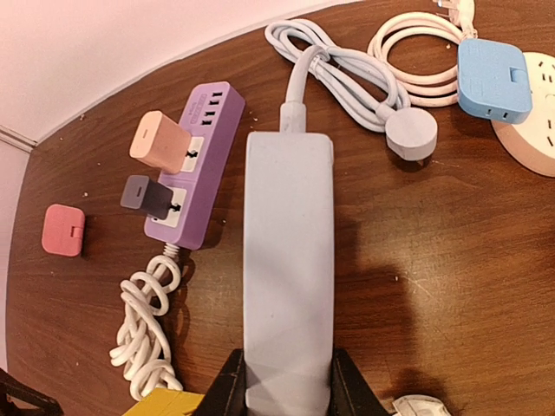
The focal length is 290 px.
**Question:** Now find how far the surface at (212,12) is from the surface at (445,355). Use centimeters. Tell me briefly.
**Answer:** Straight-line distance, the surface at (445,355) to the surface at (212,12): 43.5 cm.

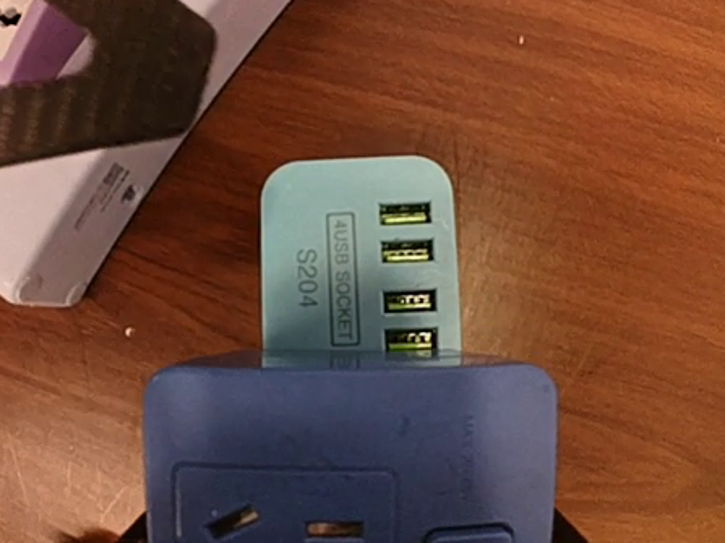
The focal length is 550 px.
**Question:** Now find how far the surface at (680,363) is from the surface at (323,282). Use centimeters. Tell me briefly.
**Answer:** Straight-line distance, the surface at (323,282) to the surface at (680,363): 11.9 cm.

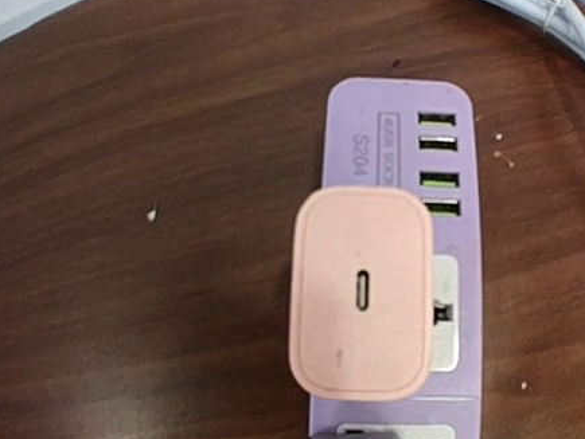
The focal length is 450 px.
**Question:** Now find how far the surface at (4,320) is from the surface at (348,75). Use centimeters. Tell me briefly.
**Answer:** Straight-line distance, the surface at (348,75) to the surface at (4,320): 18.0 cm.

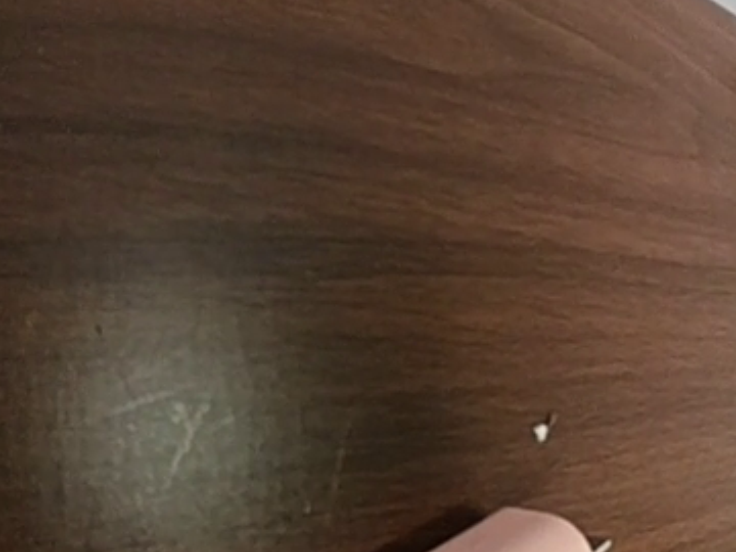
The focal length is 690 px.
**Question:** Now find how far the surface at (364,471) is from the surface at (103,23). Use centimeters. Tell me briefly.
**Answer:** Straight-line distance, the surface at (103,23) to the surface at (364,471): 8.8 cm.

